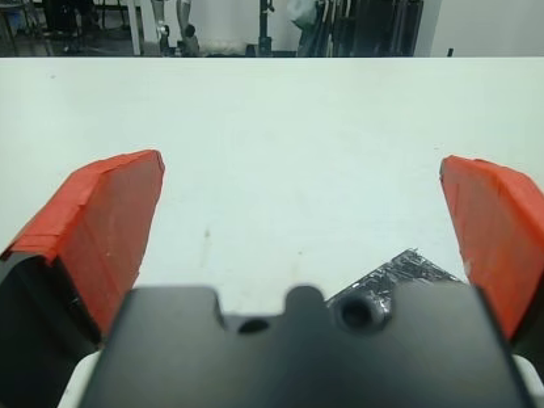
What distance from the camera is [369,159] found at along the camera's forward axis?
33.6 centimetres

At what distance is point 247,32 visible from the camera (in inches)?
97.36

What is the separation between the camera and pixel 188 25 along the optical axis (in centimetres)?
212.1

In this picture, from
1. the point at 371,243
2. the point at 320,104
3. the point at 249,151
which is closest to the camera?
the point at 371,243

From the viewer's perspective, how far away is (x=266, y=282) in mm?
208

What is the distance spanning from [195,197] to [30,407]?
203mm

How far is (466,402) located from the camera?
44 millimetres

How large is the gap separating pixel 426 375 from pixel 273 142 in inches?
12.53

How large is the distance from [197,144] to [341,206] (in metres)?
0.140

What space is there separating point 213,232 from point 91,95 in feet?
0.886

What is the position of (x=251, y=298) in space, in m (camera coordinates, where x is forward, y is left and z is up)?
(0.198, 0.010, -0.047)

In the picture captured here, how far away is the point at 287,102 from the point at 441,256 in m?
0.270

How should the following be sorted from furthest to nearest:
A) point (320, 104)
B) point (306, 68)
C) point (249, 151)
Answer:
1. point (306, 68)
2. point (320, 104)
3. point (249, 151)

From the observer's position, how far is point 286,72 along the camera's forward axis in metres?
0.553

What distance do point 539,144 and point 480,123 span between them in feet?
0.216

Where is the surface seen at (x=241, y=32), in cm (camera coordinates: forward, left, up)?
(247.1, 18.7, 107.2)

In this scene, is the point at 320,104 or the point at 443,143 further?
the point at 320,104

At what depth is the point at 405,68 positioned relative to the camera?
62.0cm

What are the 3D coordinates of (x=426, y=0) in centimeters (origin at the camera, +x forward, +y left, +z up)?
(230.1, -93.3, 122.9)

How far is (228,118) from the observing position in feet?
1.293

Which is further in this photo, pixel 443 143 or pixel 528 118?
pixel 528 118

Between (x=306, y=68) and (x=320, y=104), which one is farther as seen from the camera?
(x=306, y=68)

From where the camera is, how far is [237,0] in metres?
2.376
